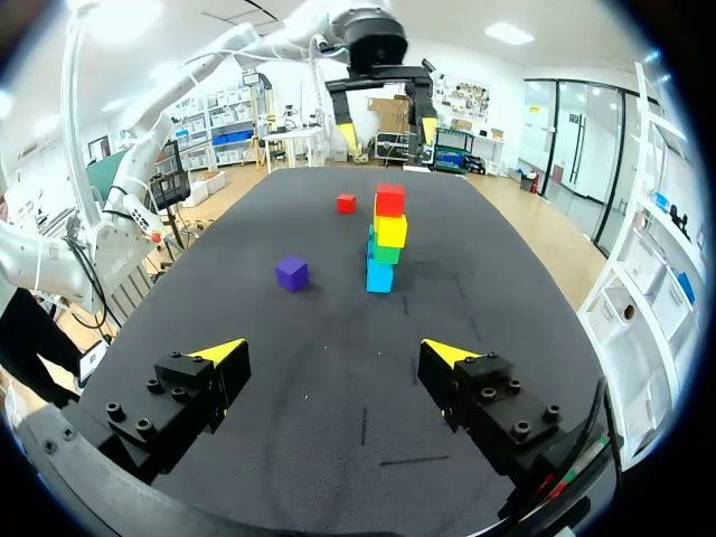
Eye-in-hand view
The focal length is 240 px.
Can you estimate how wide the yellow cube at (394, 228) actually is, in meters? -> About 0.034 meters.
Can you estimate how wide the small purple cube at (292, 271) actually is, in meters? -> About 0.040 meters.
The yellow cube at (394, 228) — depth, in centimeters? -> About 25.7 centimeters.
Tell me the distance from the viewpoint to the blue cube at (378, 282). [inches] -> About 11.3 inches.
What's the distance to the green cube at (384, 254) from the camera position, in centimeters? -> About 27.2 centimeters.
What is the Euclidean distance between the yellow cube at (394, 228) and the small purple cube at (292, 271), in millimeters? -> About 130 millimeters.
